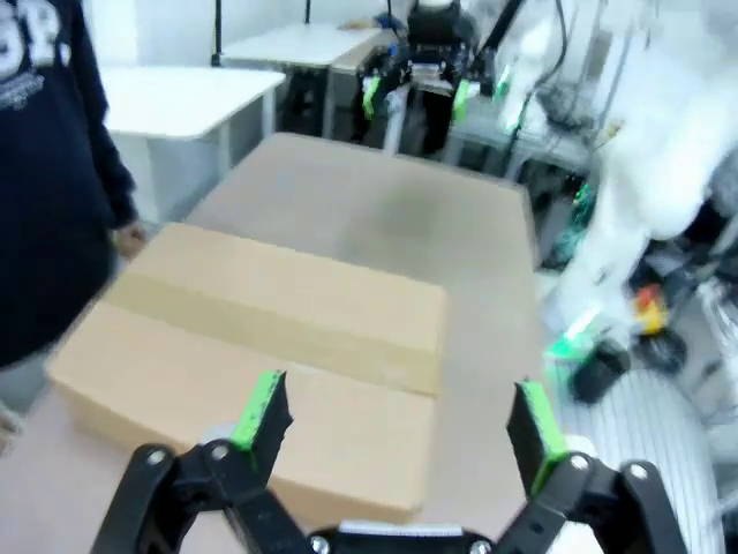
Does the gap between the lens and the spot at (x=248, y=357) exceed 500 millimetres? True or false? False
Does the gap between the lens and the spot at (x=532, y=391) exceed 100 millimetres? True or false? True
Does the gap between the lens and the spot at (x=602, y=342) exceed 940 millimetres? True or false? False
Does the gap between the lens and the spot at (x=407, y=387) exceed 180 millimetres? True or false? True
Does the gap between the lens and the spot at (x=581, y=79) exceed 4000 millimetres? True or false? False
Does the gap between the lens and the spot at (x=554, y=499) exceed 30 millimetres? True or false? True
